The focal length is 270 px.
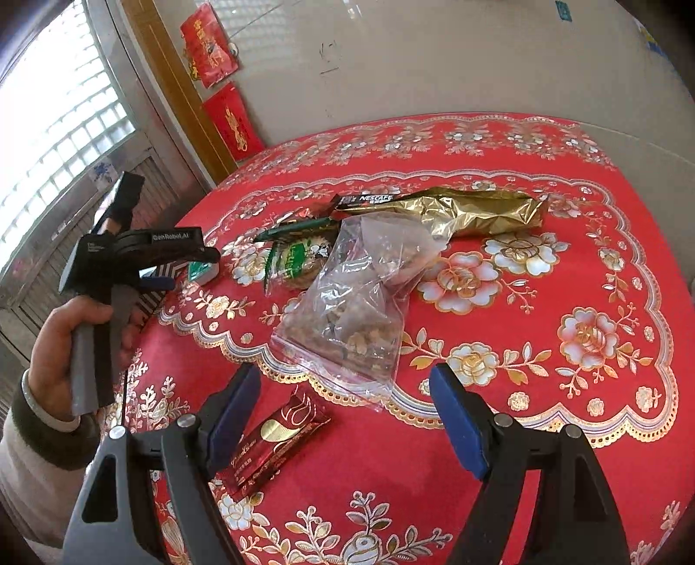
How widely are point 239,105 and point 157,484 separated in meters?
0.856

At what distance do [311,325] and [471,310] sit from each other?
0.104 m

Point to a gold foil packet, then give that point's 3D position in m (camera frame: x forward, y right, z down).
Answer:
[469,209], at (0.185, 0.097, -0.065)

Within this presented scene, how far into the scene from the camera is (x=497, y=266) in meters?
0.172

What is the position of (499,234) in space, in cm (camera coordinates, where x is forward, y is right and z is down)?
(18.9, 12.7, -4.8)

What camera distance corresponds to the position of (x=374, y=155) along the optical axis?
0.375 metres

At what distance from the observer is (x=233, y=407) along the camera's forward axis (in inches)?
3.21

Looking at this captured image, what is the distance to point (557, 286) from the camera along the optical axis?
0.142m

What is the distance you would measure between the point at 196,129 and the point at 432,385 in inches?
36.96

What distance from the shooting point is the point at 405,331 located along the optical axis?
166 mm

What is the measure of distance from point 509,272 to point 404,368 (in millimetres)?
103

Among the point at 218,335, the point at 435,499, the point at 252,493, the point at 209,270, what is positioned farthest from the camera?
the point at 209,270

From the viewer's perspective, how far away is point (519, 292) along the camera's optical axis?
15.2 centimetres

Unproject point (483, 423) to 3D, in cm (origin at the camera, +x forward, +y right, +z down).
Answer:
(6.9, 4.4, 4.1)

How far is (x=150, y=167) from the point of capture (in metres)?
0.582

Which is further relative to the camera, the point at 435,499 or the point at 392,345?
the point at 392,345

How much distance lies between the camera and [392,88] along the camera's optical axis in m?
0.456

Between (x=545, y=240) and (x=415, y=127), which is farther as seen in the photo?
(x=415, y=127)
